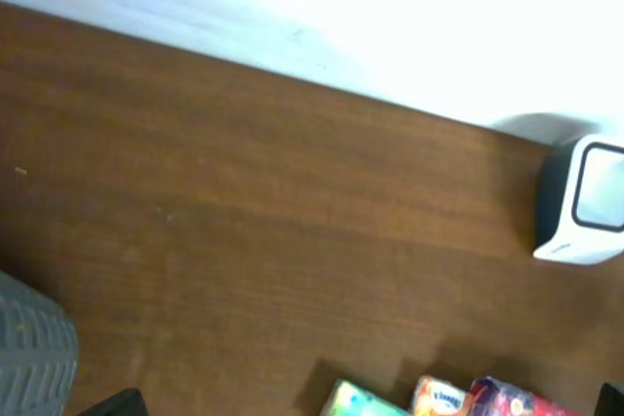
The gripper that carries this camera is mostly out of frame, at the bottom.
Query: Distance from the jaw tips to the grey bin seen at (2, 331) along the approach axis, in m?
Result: That'd be 0.106 m.
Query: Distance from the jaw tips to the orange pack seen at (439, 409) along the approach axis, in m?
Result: That'd be 0.242 m.
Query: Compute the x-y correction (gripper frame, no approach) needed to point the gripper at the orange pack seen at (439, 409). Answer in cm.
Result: Aligning the claw with the orange pack seen at (439, 409) in the tool frame takes 6.0 cm right and 24.6 cm down.
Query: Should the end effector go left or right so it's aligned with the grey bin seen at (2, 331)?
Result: Left, I think.
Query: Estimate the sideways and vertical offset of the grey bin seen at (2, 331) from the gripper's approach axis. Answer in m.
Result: The in-plane displacement from the gripper axis to the grey bin seen at (2, 331) amounts to 0.180 m left and 0.058 m down.
